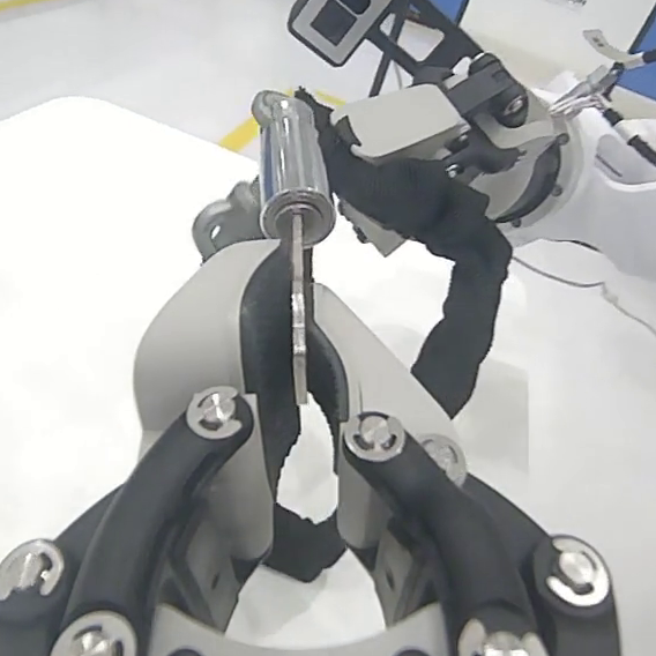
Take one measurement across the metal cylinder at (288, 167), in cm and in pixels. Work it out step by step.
True size ~ 1.6 cm
Edge pixels: (260, 170), (323, 165)
Size in pixels = sqrt((323 - 260)**2 + (170 - 165)**2) = 63 px
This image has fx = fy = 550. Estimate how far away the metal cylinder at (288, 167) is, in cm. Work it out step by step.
Distance = focal length * true size / size in pixels = 550 * 1.6 / 63 = 14.0 cm
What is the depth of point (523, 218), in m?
0.29
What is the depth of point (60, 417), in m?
0.34
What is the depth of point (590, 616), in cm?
6.6
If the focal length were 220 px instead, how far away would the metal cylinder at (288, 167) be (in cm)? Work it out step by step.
Distance = focal length * true size / size in pixels = 220 * 1.6 / 63 = 5.6 cm
